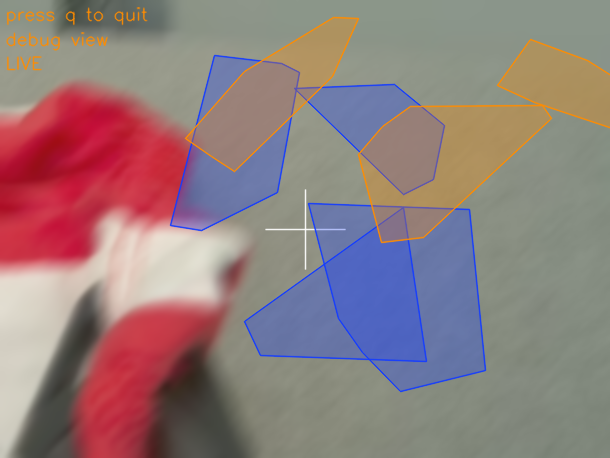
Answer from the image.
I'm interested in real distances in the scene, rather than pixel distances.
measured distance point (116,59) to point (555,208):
190 millimetres
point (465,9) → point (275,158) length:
420 millimetres
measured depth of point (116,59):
293 millimetres
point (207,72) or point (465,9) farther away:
point (465,9)
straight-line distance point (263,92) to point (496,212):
105 millimetres
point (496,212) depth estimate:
259 millimetres
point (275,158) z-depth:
256 millimetres
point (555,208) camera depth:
268 millimetres
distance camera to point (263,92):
290 millimetres
